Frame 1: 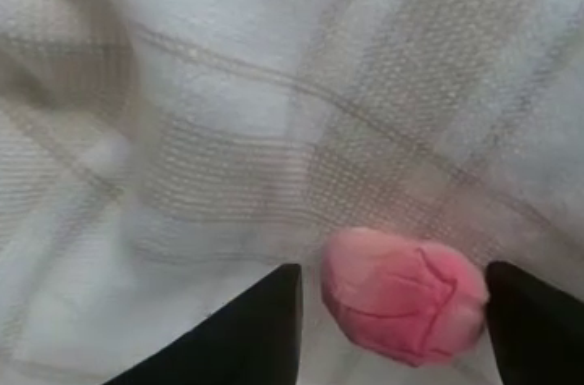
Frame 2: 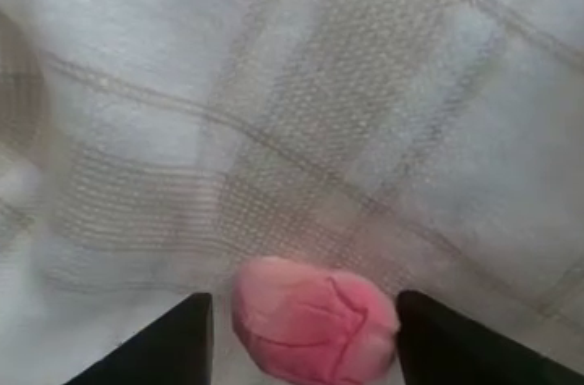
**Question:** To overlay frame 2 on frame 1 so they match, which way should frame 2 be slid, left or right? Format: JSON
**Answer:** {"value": "right"}

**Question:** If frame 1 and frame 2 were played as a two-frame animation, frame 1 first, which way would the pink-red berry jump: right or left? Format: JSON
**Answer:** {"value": "left"}

